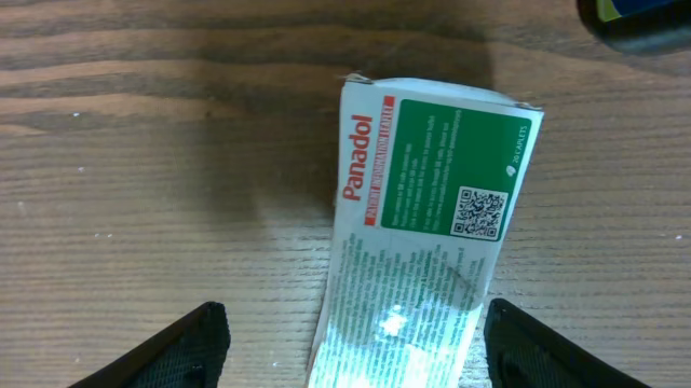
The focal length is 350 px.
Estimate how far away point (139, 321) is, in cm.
14.5
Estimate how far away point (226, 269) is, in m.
0.138
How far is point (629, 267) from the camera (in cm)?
13.0
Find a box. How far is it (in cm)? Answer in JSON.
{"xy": [437, 136], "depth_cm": 8.9}
